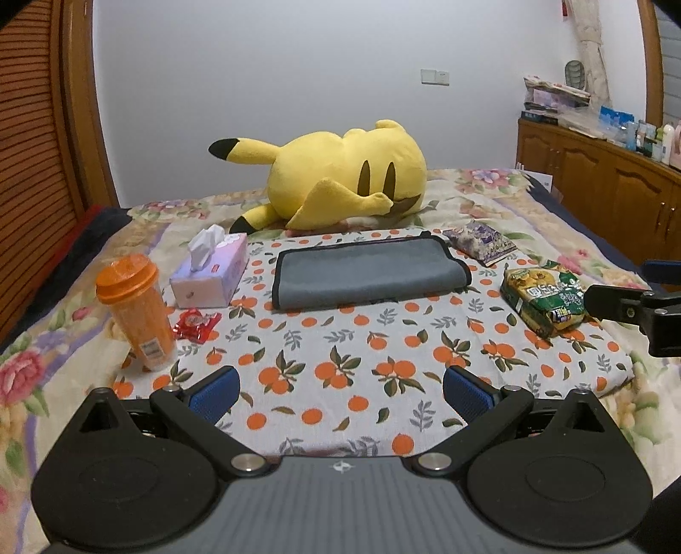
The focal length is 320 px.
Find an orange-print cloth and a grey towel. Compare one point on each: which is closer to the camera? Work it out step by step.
Orange-print cloth: pixel (341, 367), depth: about 34.9 cm
Grey towel: pixel (366, 272), depth: about 49.0 cm
Depths: 34.9 < 49.0
Closer to the camera: orange-print cloth
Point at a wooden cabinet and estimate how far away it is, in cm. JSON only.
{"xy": [604, 187], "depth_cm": 102.3}
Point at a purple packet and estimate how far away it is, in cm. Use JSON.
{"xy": [481, 243], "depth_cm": 53.8}
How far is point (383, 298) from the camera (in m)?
0.448
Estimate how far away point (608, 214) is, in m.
1.037
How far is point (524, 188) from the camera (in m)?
0.922
